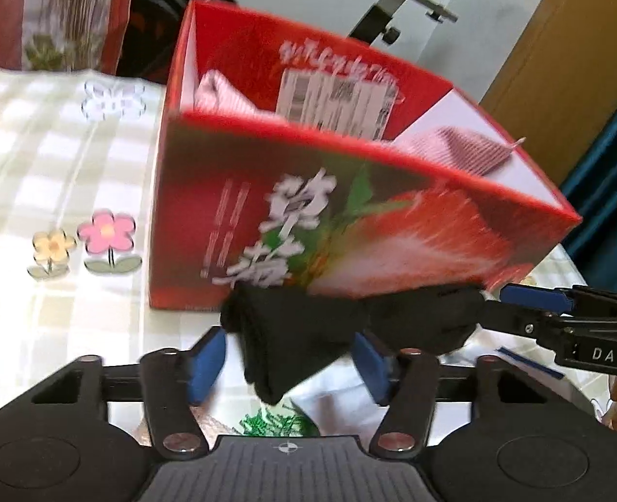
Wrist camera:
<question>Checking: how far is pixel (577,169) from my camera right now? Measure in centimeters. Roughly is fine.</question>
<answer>Roughly 70 cm.</answer>
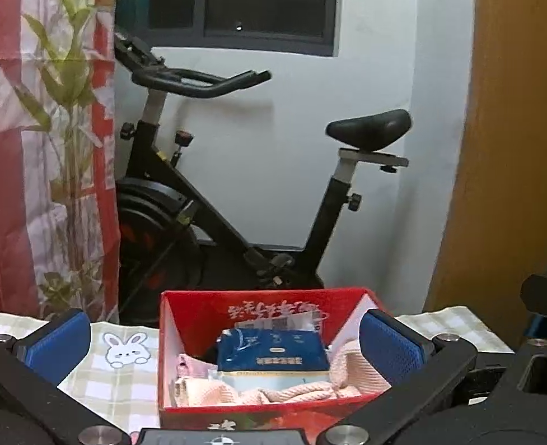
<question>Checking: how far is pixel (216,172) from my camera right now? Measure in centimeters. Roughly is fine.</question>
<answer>Roughly 148 cm.</answer>
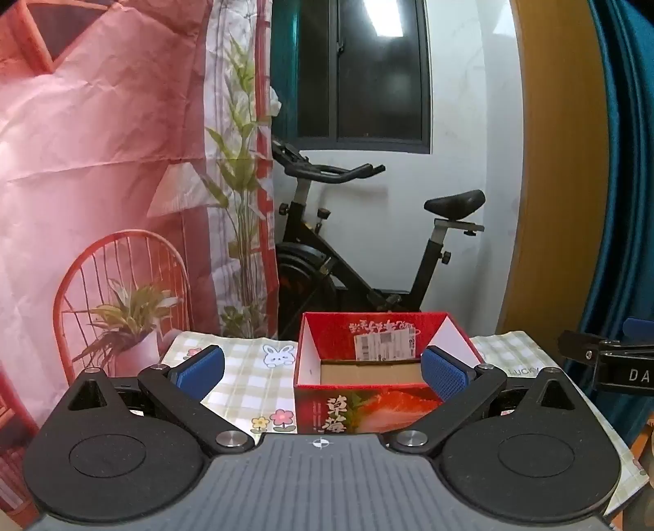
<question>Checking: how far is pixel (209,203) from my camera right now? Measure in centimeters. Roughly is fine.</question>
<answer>Roughly 81 cm.</answer>
